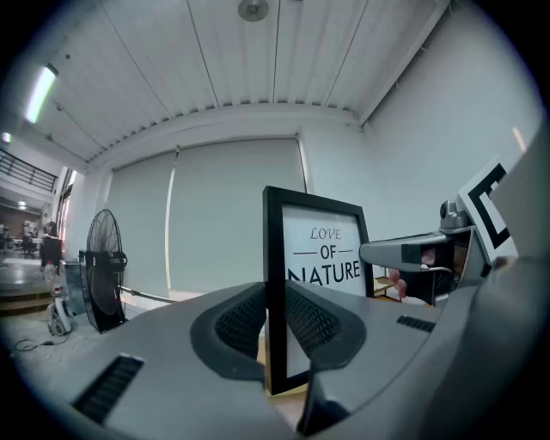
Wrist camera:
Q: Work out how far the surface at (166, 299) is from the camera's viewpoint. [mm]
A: ~1453 mm
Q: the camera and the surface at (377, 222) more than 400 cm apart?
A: no
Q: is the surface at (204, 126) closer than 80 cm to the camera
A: no
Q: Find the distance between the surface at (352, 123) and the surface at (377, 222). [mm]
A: ~1796 mm
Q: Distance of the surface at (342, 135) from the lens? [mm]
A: ~1821 mm
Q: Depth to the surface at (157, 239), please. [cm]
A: ~158.2 cm
